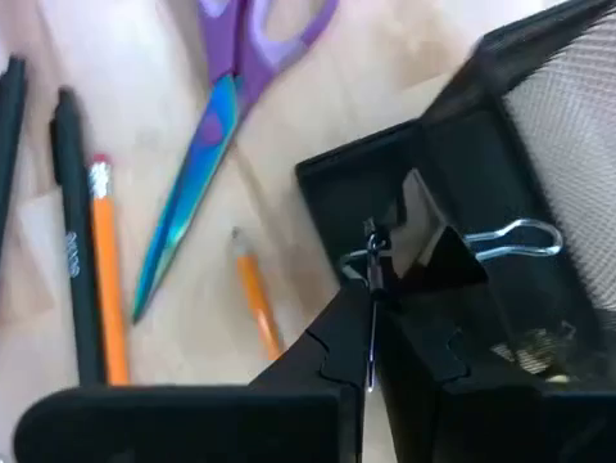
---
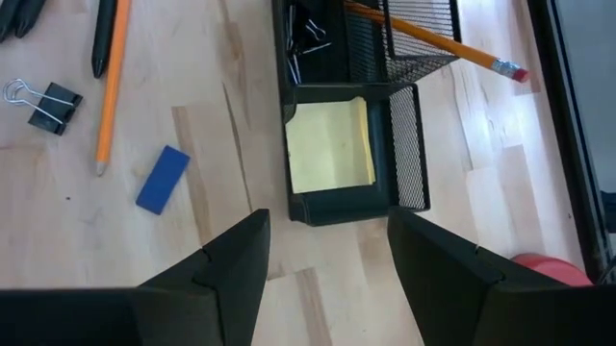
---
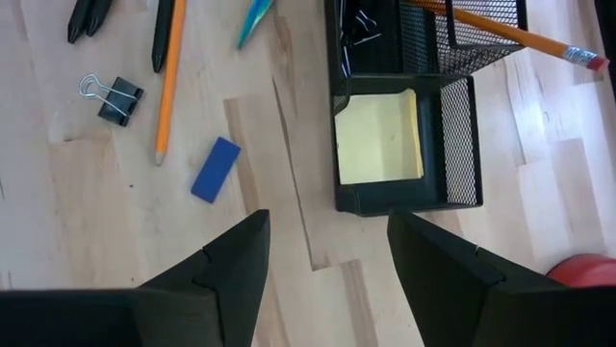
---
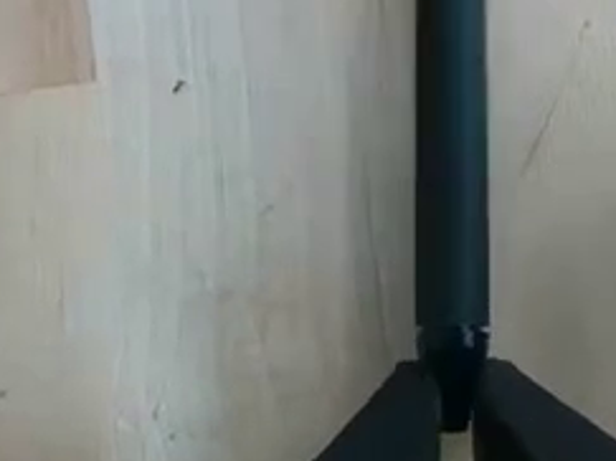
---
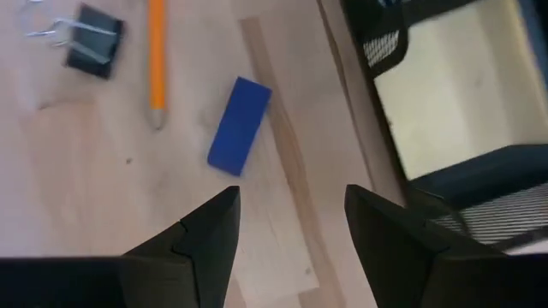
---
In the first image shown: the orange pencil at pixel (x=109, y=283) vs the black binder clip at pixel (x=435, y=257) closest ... The black binder clip.
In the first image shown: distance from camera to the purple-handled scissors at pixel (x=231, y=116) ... 0.187 metres.
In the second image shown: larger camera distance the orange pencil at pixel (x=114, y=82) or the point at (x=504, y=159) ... The point at (x=504, y=159).
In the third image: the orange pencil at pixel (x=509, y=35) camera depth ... 0.196 metres.
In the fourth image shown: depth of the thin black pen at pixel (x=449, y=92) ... 0.112 metres.
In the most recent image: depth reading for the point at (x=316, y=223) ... 0.155 metres.
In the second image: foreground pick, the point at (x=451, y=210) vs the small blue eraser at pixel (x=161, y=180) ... The small blue eraser at pixel (x=161, y=180).
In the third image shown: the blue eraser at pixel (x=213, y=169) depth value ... 0.246 metres.
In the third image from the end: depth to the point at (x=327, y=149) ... 0.271 metres.
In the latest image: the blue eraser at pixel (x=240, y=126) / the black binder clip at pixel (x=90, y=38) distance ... 0.090 metres.
